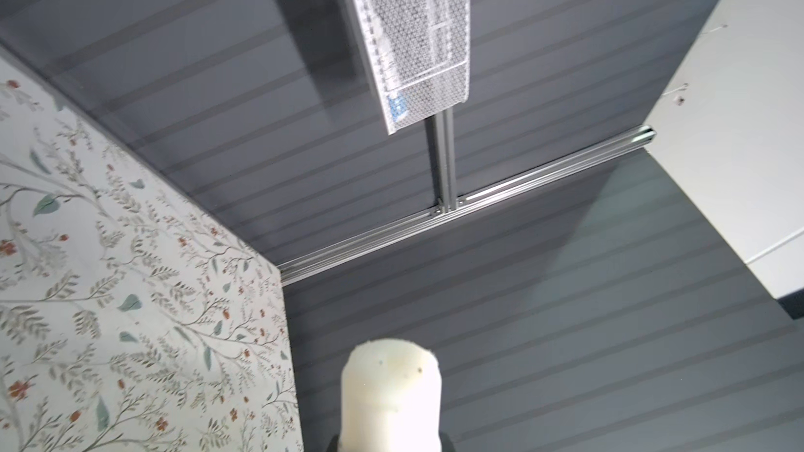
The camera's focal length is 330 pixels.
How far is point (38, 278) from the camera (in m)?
0.297
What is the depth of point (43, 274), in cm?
30.2
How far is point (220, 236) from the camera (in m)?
0.602
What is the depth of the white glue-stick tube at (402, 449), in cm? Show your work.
Real size ≈ 2.3 cm
Opposite edges: (338, 449), (441, 449)
Size in the image = 441 - 338 = 103 px
Depth = focal length * real size / size in the image = 330 * 2.3 / 103 = 7.4 cm
